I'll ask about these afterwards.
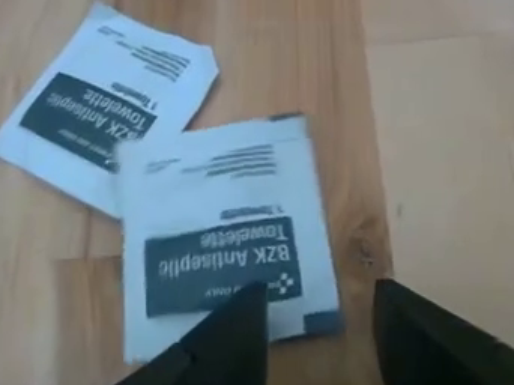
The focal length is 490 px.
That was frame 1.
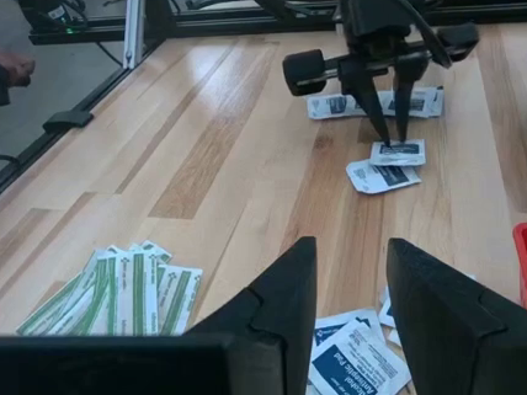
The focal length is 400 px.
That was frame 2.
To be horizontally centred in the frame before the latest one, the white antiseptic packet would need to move right.
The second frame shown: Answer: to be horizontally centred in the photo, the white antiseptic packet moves left.
